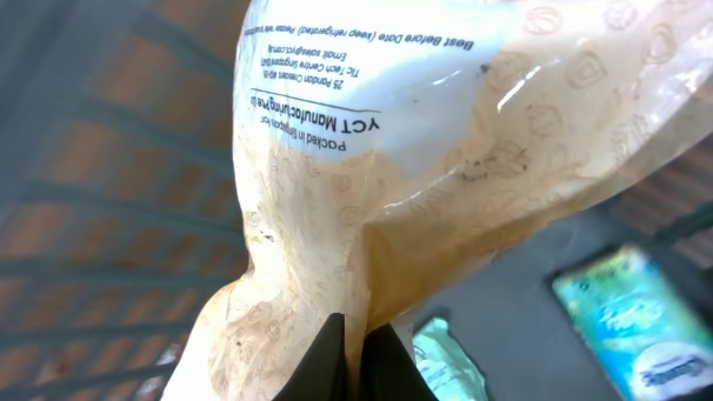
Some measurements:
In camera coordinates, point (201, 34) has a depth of 146 mm.
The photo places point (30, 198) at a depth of 136 mm.
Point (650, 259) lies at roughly 214 mm from the camera.
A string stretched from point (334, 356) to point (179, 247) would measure 157 mm.
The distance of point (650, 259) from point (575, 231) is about 44 mm.
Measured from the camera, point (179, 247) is 200 mm away.
